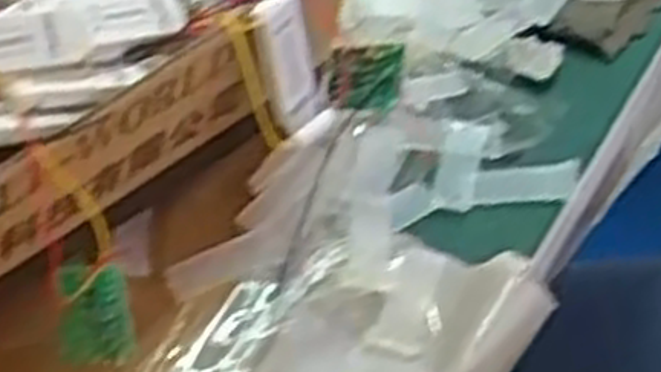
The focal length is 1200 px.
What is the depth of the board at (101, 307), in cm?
42.3
